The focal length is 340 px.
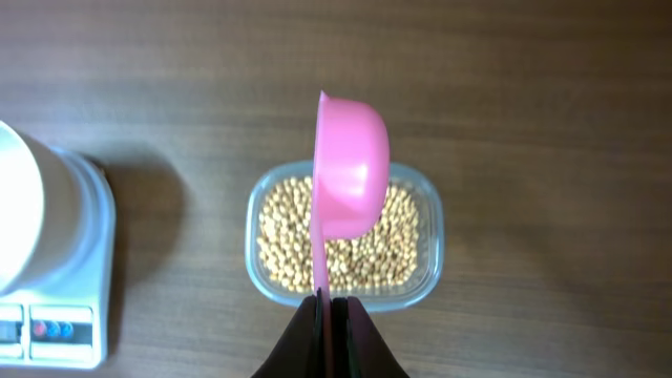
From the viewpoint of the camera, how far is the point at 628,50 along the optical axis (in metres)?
0.352

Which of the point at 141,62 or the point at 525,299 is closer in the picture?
the point at 525,299

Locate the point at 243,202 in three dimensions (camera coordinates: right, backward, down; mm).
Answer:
(-94, -358, 14)

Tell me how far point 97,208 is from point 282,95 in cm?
22.1

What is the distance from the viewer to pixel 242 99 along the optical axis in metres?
0.372

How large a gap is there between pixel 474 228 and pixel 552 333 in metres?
0.122

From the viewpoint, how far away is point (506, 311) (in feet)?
1.076

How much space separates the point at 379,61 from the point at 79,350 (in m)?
0.425

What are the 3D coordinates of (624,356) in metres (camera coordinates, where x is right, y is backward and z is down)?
(0.274, -0.317, 0.158)

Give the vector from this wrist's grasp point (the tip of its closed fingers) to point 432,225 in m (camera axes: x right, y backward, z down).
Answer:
(0.082, -0.184, -0.005)

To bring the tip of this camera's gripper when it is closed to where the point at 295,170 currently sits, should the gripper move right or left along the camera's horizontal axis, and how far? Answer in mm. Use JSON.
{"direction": "left", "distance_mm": 31}

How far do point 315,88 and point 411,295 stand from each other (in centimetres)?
23.1

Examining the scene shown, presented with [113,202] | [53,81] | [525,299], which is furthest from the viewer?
[53,81]

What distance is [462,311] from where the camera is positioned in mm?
331

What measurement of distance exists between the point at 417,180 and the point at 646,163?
25.4 centimetres

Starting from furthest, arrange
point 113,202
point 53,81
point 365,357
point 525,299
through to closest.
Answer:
1. point 53,81
2. point 113,202
3. point 525,299
4. point 365,357

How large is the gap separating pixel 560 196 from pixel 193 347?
15.70 inches

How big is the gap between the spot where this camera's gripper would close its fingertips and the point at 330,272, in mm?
197

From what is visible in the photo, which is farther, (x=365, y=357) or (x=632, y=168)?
(x=632, y=168)

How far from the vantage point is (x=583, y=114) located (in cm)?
34.7

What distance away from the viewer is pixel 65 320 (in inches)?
13.16

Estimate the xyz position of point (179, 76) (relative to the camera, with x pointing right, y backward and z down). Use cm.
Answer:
(-17.2, -38.0, -12.6)

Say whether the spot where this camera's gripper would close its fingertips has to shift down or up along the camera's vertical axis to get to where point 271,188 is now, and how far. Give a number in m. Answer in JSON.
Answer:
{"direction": "up", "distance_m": 0.035}

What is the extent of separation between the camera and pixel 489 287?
33.2cm

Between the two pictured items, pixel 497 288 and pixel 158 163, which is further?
pixel 158 163

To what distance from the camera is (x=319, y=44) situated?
1.228 feet

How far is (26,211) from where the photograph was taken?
281 millimetres
